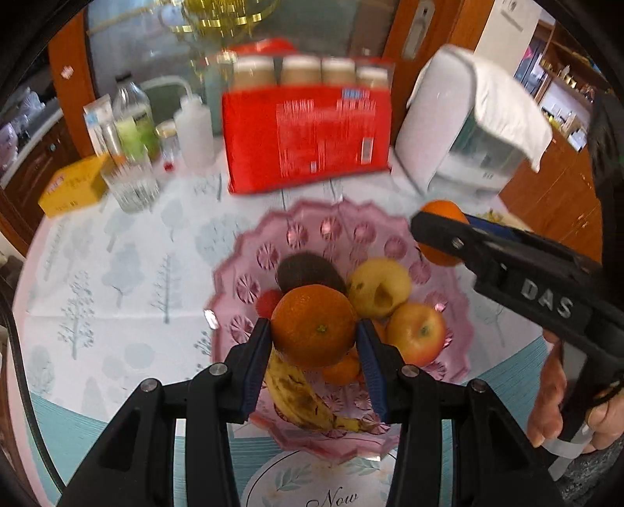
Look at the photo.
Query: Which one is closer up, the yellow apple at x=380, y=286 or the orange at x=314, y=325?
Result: the orange
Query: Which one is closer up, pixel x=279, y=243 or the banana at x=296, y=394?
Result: the banana at x=296, y=394
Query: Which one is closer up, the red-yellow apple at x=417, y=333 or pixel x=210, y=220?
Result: the red-yellow apple at x=417, y=333
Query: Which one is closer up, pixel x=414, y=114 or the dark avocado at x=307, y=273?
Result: the dark avocado at x=307, y=273
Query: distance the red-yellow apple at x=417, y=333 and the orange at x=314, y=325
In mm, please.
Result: 138mm
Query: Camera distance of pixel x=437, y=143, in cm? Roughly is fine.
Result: 32cm
